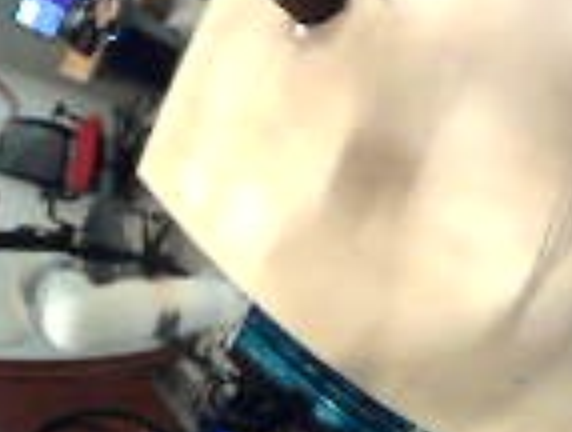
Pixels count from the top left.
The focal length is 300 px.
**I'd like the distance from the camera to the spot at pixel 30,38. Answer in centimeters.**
148.1 centimeters

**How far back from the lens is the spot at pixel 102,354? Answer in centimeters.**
40.5 centimeters

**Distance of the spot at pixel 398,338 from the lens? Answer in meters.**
0.355 meters

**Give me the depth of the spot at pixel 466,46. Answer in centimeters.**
29.1 centimeters

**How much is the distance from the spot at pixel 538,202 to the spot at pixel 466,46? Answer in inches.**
7.9 inches

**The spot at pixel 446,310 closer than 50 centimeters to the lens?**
yes

